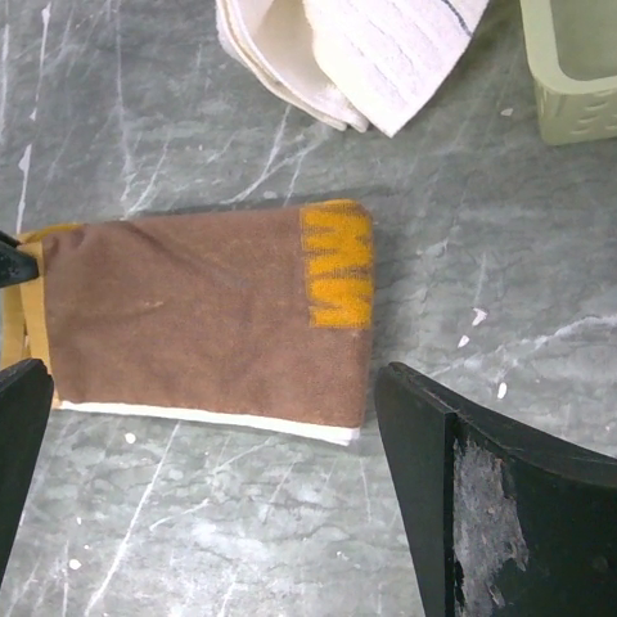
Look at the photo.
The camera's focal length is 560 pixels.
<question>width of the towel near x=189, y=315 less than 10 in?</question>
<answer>Yes.</answer>
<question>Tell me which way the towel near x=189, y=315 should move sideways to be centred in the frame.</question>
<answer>right</answer>
